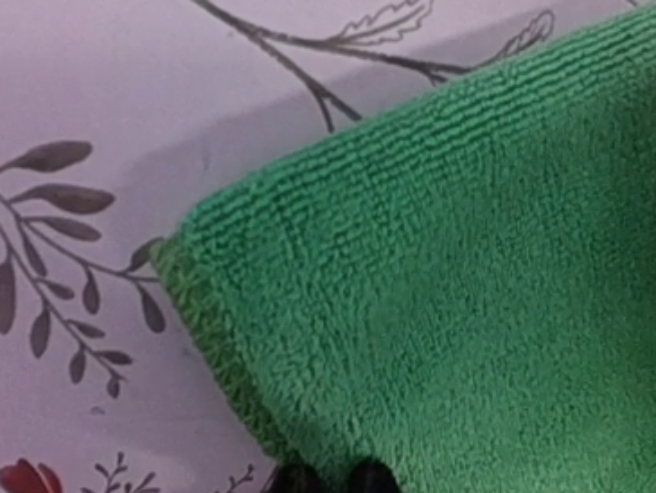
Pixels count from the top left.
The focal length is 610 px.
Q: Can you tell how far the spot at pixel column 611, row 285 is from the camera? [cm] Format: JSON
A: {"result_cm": 9.4}
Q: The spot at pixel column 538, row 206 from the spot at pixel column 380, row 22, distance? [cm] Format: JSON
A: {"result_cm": 3.6}
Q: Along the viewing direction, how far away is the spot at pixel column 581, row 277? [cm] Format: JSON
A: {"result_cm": 9.2}
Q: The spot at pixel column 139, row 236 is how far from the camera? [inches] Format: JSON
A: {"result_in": 3.3}
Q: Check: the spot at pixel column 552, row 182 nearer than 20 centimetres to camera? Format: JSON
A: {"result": true}
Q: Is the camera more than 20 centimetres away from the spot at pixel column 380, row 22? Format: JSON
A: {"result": false}
